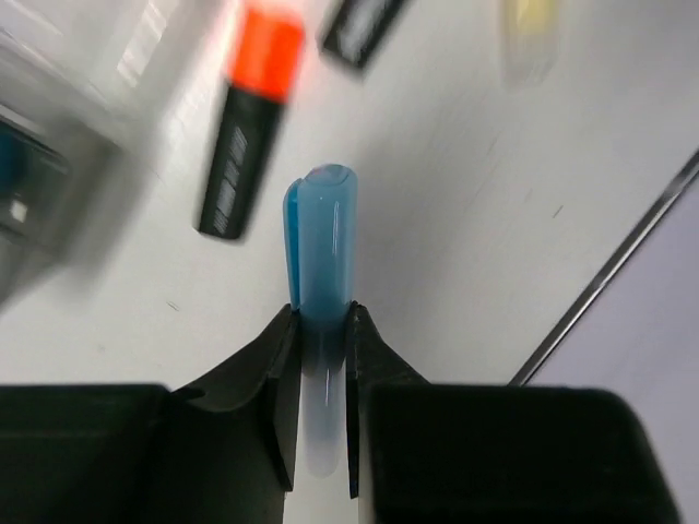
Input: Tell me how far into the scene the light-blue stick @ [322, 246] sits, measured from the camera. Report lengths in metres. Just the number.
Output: 0.122
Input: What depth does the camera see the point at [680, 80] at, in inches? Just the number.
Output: 8.8
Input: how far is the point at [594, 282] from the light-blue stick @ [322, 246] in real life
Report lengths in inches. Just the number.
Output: 8.2
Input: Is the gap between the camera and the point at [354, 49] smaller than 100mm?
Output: No
